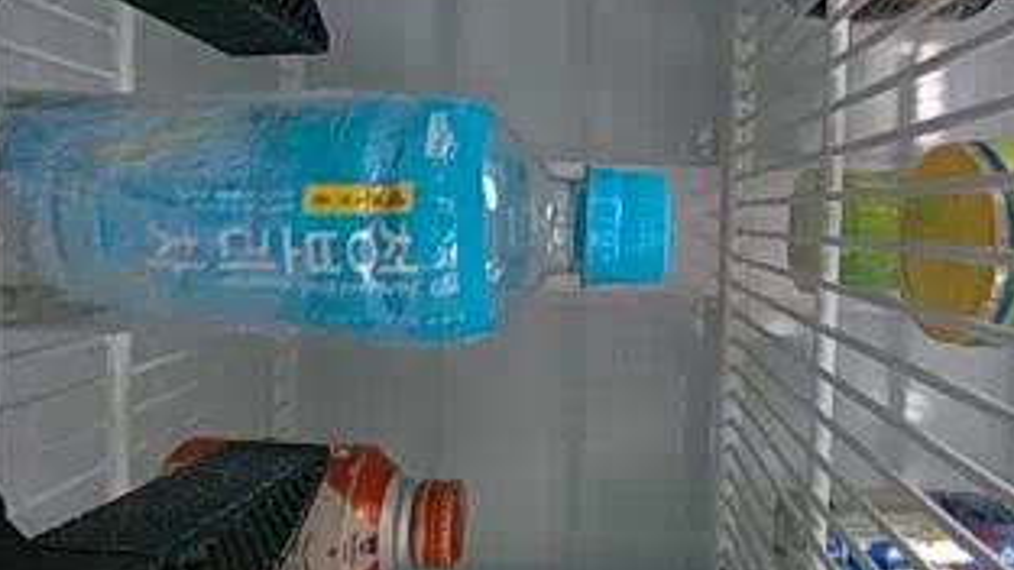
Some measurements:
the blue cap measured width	22mm
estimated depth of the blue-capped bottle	160mm
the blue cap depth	178mm
